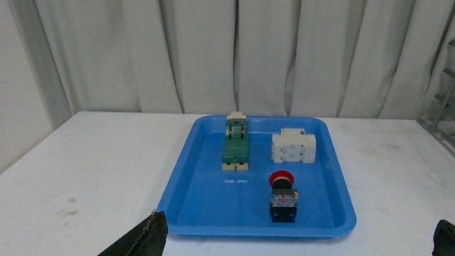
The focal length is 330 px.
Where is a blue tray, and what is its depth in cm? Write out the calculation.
Position in the image: (207, 200)
Edge pixels: (171, 175), (343, 178)
Size in pixels = sqrt((343 - 171)**2 + (178 - 175)**2) = 172 px
True size ~ 25.8 cm
Distance from the camera = focal length * true size / size in pixels = 330 * 25.8 / 172 = 49.5 cm
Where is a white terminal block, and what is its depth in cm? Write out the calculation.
Position in the image: (293, 146)
Edge pixels: (272, 145), (315, 145)
Size in pixels = 315 - 272 = 43 px
True size ~ 7.5 cm
Distance from the camera = focal length * true size / size in pixels = 330 * 7.5 / 43 = 57.6 cm
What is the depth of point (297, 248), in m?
0.420
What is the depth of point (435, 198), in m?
0.513
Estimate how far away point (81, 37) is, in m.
0.638
